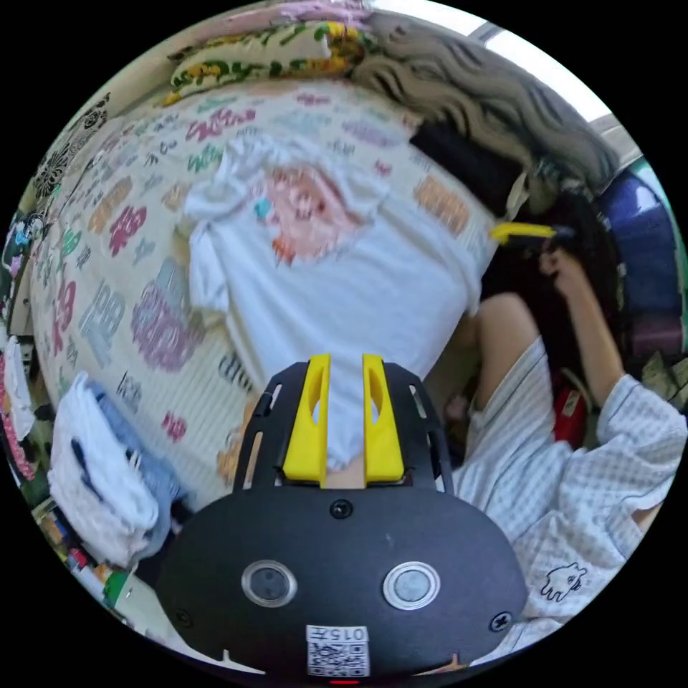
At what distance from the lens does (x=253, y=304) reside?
30.1 cm

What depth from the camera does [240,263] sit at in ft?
0.969

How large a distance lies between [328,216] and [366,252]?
100 millimetres

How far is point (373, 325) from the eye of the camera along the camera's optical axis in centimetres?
35.3

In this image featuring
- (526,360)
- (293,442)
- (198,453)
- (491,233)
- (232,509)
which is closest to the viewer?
(232,509)

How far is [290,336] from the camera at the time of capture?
0.313 m

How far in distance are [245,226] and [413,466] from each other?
40.6cm

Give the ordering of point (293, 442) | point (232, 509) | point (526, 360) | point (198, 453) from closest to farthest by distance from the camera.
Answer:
point (232, 509) → point (293, 442) → point (198, 453) → point (526, 360)

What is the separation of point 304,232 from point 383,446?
0.361 metres

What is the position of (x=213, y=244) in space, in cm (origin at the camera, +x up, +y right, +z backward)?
(19.0, -23.5, -28.3)

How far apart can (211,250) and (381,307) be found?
32.3 cm

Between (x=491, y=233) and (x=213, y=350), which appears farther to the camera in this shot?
(x=491, y=233)

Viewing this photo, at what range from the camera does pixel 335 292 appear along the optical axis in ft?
1.101

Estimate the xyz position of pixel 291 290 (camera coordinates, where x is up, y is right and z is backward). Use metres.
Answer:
(0.099, -0.090, -0.316)

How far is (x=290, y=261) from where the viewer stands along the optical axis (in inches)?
12.42

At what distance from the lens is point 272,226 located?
0.305m

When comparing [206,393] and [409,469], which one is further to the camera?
[206,393]

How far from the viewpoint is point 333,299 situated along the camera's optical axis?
0.334 m

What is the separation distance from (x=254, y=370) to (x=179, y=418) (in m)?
0.170

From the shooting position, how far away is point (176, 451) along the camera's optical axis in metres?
0.259

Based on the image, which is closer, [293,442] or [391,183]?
[293,442]

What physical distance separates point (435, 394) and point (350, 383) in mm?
791

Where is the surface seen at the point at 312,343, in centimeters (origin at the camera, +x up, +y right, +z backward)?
(1.2, -5.3, -32.0)
